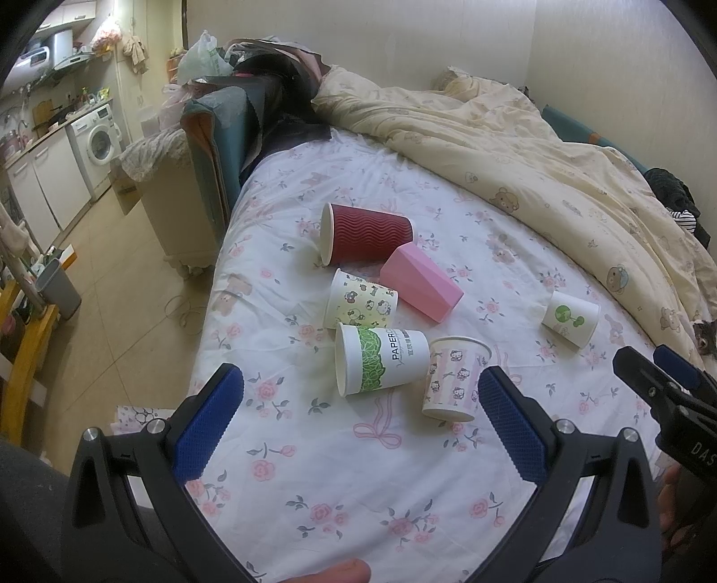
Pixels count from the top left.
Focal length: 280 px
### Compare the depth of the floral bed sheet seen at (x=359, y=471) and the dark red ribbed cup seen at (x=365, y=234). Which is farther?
My answer is the dark red ribbed cup.

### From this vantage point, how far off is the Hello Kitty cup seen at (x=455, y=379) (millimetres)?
I'd say 226 millimetres.

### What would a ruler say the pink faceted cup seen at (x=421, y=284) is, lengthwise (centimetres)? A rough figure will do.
It comes to about 10 centimetres.

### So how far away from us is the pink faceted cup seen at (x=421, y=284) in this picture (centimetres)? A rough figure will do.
Somewhere near 31 centimetres.

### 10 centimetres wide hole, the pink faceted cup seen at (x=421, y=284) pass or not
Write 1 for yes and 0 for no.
1

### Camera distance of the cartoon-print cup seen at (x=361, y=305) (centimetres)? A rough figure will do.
28 centimetres, roughly.

